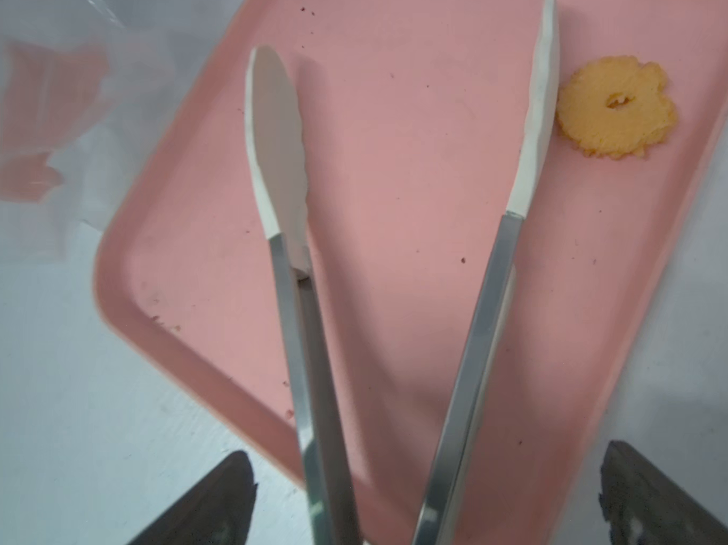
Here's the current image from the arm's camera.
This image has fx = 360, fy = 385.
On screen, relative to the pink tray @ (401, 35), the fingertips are lower.
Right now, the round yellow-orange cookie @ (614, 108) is 5.7 in from the gripper tips.
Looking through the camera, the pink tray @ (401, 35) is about 6.9 in away.
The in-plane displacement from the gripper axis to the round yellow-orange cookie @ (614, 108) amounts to 3.2 in to the right and 3.0 in up.
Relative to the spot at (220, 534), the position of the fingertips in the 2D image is higher.
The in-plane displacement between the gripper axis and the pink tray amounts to 0.2 in to the left and 4.1 in up.
